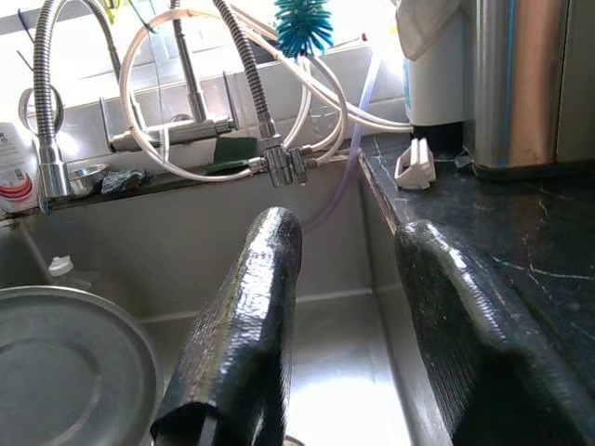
**Question:** Next: the surface at column 461, row 218 or the surface at column 552, row 226, which is closer to the camera?
**Answer:** The surface at column 552, row 226.

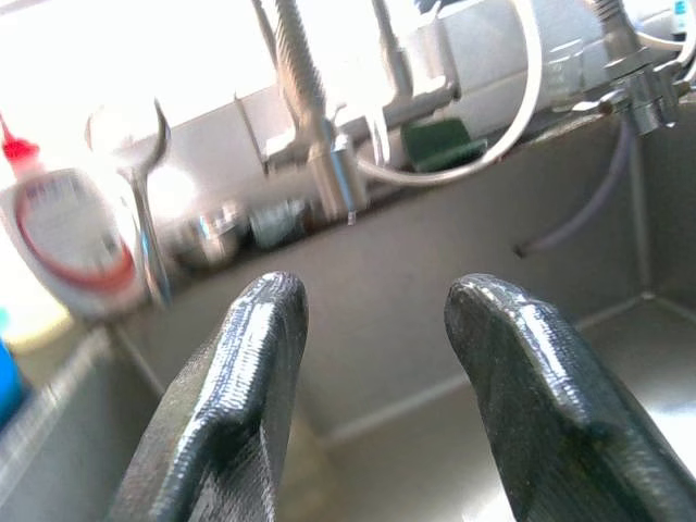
**Question:** Next: the surface at column 564, row 162 or the surface at column 572, row 340, which is closer to the camera?
**Answer:** The surface at column 572, row 340.

